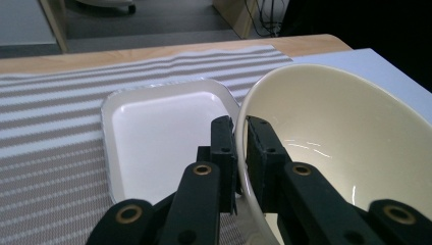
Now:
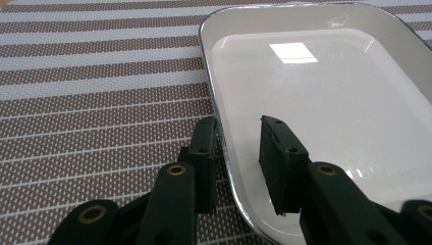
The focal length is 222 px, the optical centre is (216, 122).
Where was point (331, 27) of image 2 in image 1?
[192, 92]
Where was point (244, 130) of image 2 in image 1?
[128, 161]
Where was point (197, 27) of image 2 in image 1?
[104, 100]
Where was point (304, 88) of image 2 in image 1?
[168, 132]
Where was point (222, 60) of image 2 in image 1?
[119, 121]
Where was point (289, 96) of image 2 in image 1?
[159, 138]
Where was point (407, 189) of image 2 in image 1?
hidden
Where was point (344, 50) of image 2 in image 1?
[198, 105]
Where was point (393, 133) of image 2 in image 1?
hidden
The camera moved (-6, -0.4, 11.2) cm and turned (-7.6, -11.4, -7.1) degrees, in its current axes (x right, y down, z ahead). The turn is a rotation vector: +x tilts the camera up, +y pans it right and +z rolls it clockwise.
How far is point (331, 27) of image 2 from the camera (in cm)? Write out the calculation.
Match in image 1: (192, 92)
Lens distortion: small
Corrected for the turn = (192, 92) rotated by (7.6, 11.4, 7.1) degrees = (242, 61)
Parallax in x = 242 - 331 = -89 px
Pixels from centre = 242 - 216 = 26 px
Depth = (focal length * move right - pixels from centre * move ahead) / parallax = (222 * (-6) - 26 * 11.2) / (-89) = (-1332 - 291.2) / (-89) = -1623.2 / (-89) = 18.2 cm
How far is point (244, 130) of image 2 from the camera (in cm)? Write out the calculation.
Match in image 1: (128, 161)
Lens distortion: small
Corrected for the turn = (128, 161) rotated by (7.6, 11.4, 7.1) degrees = (175, 122)
Parallax in x = 175 - 244 = -69 px
Pixels from centre = 175 - 216 = -41 px
Depth = (focal length * move right - pixels from centre * move ahead) / parallax = (222 * (-6) - (-41) * 11.2) / (-69) = (-1332 - (-459.2)) / (-69) = -872.8 / (-69) = 12.6 cm
